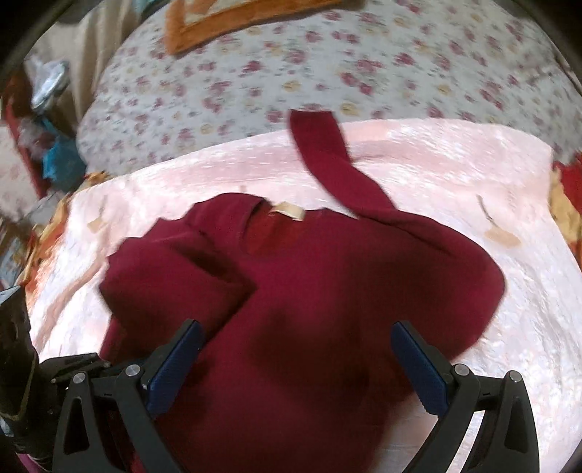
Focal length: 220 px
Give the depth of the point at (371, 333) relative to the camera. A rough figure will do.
about 15 centimetres
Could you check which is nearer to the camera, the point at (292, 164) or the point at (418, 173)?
the point at (418, 173)
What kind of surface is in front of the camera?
It is a soft surface covered with pale fabric in a floral pattern, like a bed.
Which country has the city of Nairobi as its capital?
Nairobi is the capital of Kenya.
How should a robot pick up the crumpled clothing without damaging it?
It should pinch a fold of the cloth gently and lift slowly so that the fabric doesn't snag or stretch.
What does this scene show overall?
A dark red garment lies loosely crumpled on pale, flower-patterned fabric, with one sleeve-like strip stretching away from the rest. Black gripper parts reach in from the lower edge of the photo. Some blurry, colourful items can be seen off to the left.
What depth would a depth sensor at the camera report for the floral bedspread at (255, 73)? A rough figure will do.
about 28 centimetres
